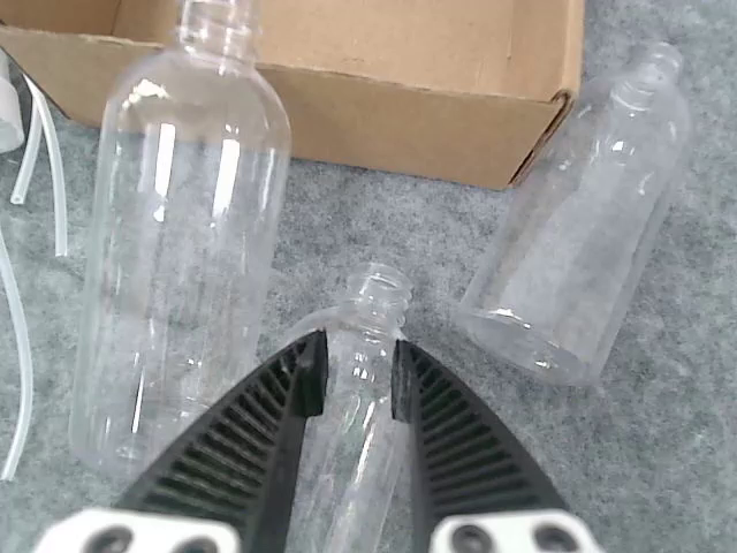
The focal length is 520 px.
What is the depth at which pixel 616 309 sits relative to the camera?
16.1 cm

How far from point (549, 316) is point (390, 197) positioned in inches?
2.47

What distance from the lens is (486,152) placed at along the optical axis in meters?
0.155

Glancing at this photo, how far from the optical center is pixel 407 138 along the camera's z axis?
0.155 metres

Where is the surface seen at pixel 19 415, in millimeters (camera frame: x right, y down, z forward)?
(-106, 41, 153)

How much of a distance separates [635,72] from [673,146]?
0.031 meters

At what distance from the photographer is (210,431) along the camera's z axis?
9.6cm

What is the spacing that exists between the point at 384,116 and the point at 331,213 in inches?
1.43

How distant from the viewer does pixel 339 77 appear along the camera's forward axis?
134 millimetres

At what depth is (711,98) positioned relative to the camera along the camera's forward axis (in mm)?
186

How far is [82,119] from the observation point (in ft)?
0.576

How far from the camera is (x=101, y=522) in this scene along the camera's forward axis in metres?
0.072

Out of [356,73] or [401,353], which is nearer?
[401,353]

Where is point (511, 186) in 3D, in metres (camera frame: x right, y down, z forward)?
(0.044, -0.030, 0.172)

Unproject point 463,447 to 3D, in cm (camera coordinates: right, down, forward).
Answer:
(1.5, 3.1, 9.5)

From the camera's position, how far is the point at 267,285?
16.4 centimetres

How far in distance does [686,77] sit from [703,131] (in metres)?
0.029

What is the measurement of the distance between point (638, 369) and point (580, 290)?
0.094ft

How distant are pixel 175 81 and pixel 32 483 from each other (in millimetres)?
120
